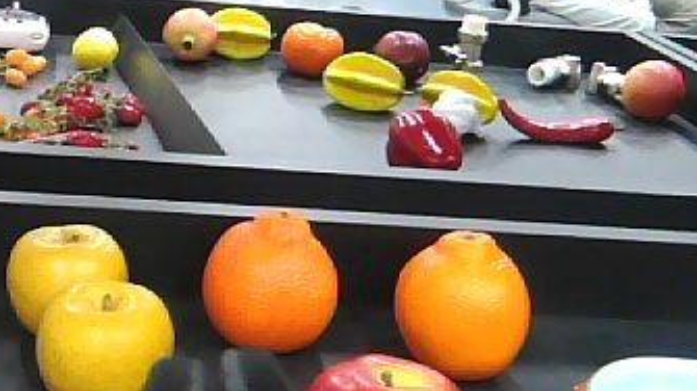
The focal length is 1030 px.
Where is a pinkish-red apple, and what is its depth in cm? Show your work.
Location: (188, 32)
Endpoints: (163, 34), (217, 34)
Size in the image = 217 − 163 = 54 px
True size ≈ 7.5 cm
Depth = focal length × true size / size in the image = 1030 × 7.5 / 54 = 143.1 cm
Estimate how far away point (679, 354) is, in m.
0.776
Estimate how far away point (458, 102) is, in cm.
120.7
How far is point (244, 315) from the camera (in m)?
0.689
